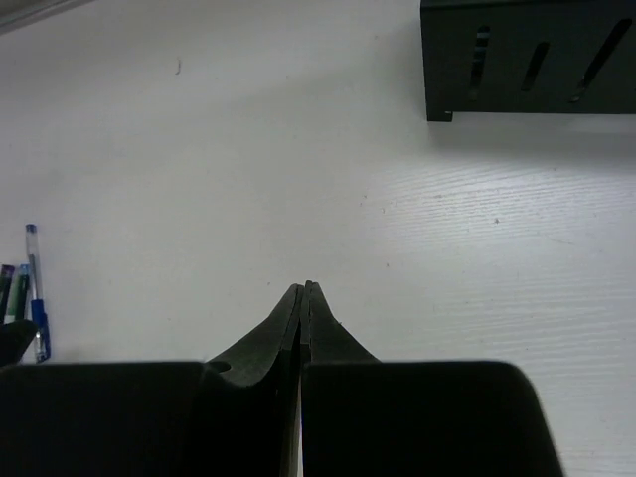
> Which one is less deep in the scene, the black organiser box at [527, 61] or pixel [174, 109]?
The black organiser box at [527, 61]
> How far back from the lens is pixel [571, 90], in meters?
0.244 m
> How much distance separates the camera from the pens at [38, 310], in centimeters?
39.7 cm
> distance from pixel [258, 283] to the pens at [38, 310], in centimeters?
24.6 cm
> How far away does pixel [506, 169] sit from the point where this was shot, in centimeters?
29.4 cm
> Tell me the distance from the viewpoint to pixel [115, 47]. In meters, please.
0.430 m
